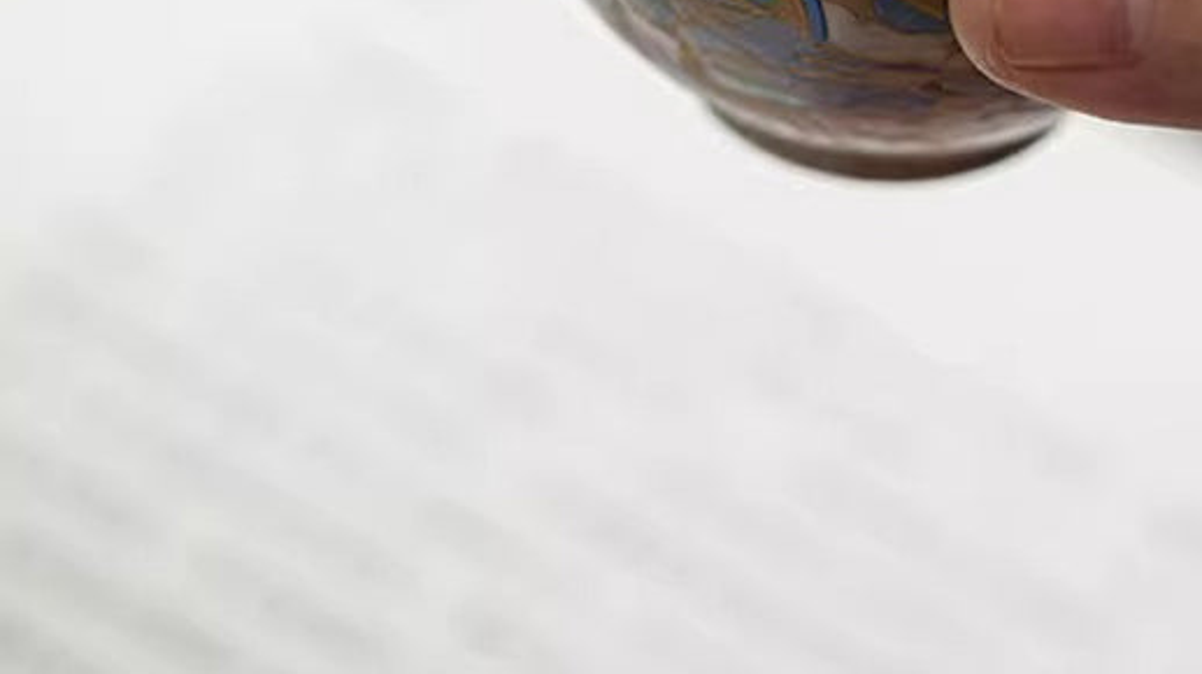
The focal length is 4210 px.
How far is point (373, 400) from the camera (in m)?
0.419
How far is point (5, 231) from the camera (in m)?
0.429
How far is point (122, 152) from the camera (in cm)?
43.7
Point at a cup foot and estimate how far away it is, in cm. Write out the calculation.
Pixel: (877, 159)
Edges: (717, 117), (1045, 135)
Size in pixels = √((1045 − 717)² + (135 − 117)²) = 328 px
True size ≈ 2.8 cm
Distance from the camera = focal length × true size / size in pixels = 4210 × 2.8 / 328 = 35.9 cm
